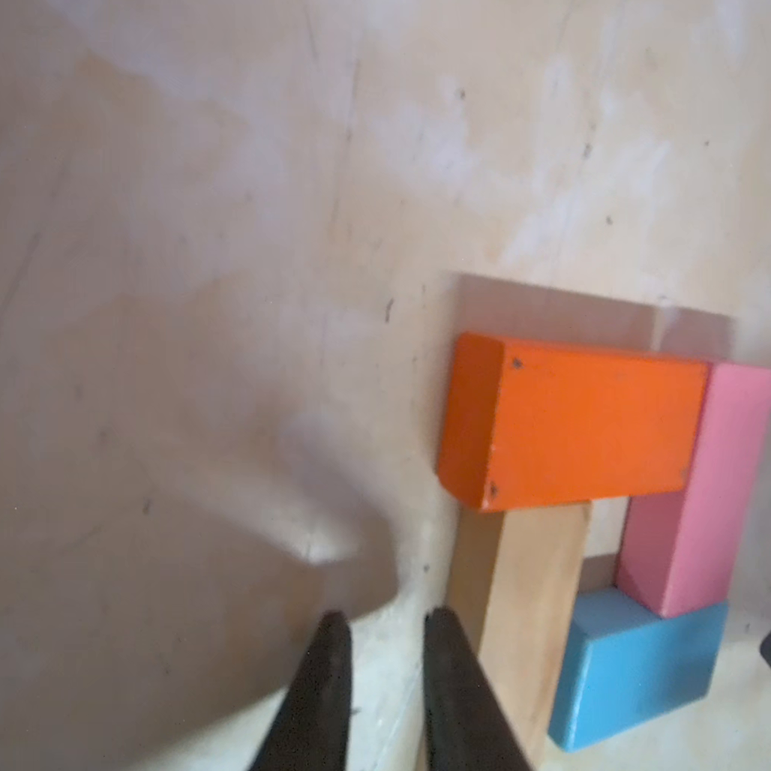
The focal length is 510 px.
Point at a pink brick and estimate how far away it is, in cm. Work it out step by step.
Position in the image: (683, 529)
Edge pixels: (662, 616), (724, 364)
Span in pixels = √((724 − 662)² + (616 − 364)²) = 260 px
Physical span ≈ 6.0 cm
Distance = focal length × physical span / span in pixels = 510 × 6.0 / 260 = 11.8 cm
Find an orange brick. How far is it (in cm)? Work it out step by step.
Position in the image: (568, 422)
Edge pixels: (563, 502), (581, 346)
Span in pixels = √((581 − 563)² + (502 − 346)²) = 157 px
Physical span ≈ 2.9 cm
Distance = focal length × physical span / span in pixels = 510 × 2.9 / 157 = 9.4 cm
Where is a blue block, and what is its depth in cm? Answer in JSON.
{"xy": [638, 666], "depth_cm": 12.5}
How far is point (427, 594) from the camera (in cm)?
10.7
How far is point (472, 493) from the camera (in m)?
0.092
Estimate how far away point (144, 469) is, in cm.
7.7
